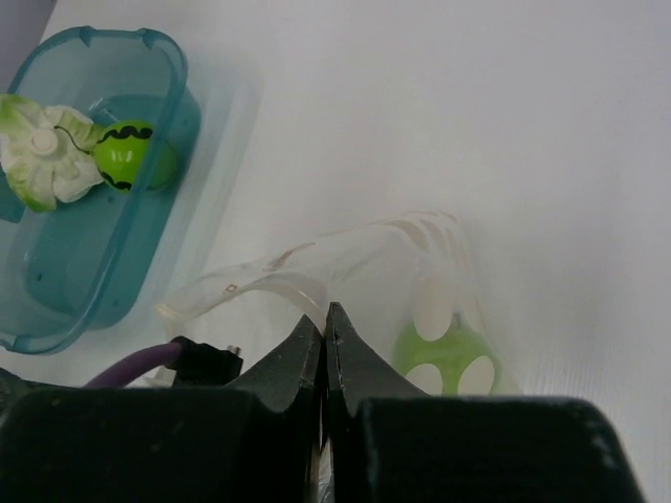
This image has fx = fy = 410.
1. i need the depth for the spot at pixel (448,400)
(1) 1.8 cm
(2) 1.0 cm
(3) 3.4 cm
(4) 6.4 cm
(3) 3.4 cm
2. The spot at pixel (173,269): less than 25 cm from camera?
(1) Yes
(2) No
(2) No
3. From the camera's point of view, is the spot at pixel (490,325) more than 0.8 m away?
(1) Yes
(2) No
(2) No
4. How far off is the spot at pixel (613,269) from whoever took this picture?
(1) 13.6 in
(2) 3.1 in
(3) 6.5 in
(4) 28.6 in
(1) 13.6 in
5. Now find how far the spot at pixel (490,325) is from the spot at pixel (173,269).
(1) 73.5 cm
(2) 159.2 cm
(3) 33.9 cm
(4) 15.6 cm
(3) 33.9 cm
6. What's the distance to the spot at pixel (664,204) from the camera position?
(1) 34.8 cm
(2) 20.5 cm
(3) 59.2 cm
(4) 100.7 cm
(1) 34.8 cm
